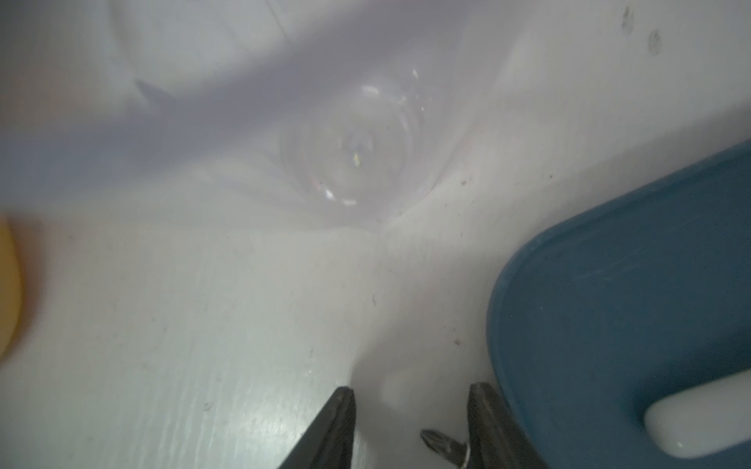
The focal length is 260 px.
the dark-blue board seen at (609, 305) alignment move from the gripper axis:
Right: 79 mm, up: 23 mm.
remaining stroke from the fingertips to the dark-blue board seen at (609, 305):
18 mm.
